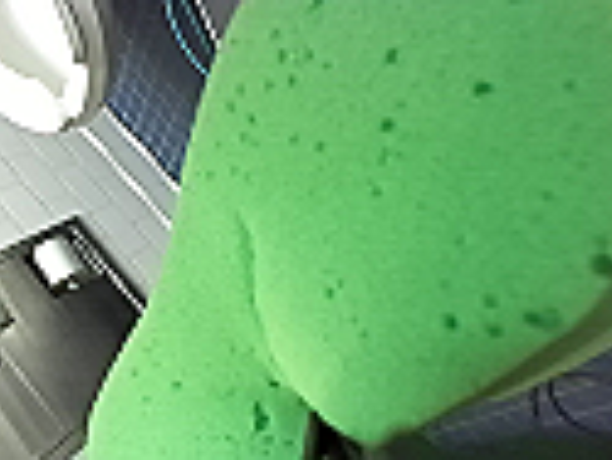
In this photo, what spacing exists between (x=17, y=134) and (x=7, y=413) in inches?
28.16

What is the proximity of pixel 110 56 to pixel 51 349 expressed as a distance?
0.625m

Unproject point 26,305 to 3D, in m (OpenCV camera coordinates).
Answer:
(-0.612, 0.167, 0.883)

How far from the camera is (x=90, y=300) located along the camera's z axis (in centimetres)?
94.9

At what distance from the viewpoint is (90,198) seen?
1069mm

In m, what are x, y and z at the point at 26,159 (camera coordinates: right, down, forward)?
(-0.729, -0.186, 1.054)

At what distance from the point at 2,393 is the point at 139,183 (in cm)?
59.7

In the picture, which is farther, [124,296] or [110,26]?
[124,296]

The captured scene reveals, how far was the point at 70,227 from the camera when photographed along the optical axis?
1.001 metres

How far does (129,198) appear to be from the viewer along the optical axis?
3.654 ft

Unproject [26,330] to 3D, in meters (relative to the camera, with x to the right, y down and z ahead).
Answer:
(-0.596, 0.215, 0.859)

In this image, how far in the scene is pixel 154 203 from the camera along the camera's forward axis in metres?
1.139

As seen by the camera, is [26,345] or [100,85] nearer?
[100,85]

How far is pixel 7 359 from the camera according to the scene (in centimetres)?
81.5

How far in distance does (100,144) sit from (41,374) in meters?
0.630

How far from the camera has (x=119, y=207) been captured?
108.8cm

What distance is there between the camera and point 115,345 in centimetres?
92.6

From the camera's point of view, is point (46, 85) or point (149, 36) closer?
point (46, 85)

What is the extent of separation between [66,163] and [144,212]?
0.820 ft

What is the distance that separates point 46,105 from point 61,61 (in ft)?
0.419

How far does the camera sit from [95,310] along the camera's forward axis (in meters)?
0.943
